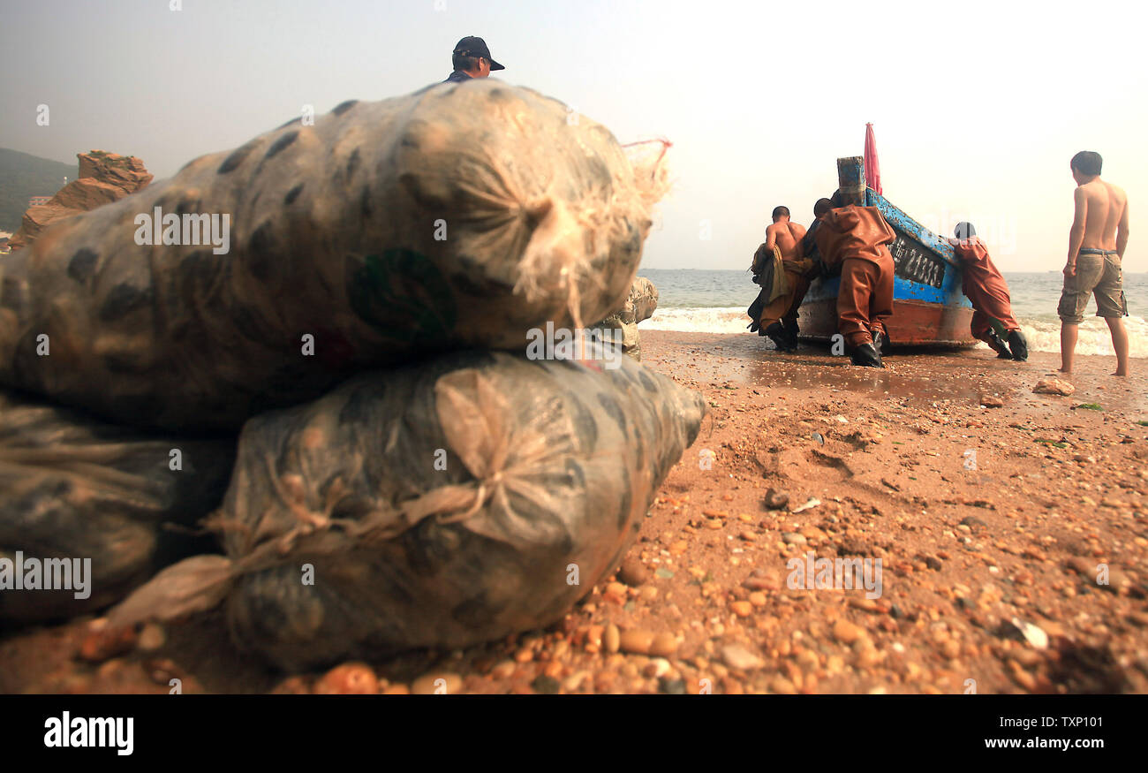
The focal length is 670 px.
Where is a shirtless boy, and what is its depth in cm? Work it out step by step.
Location: (1095, 261)
Edge pixels: (1095, 153), (1114, 374)
Size in pixels = sqrt((1114 - 1095)^2 + (374 - 153)^2) = 222 px
Physical size ≈ 157.5 cm
Distance = focal length * physical size / size in pixels = 670 * 157.5 / 222 = 475.3 cm
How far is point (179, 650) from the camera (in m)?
1.746
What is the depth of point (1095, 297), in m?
4.862
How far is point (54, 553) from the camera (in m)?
1.704
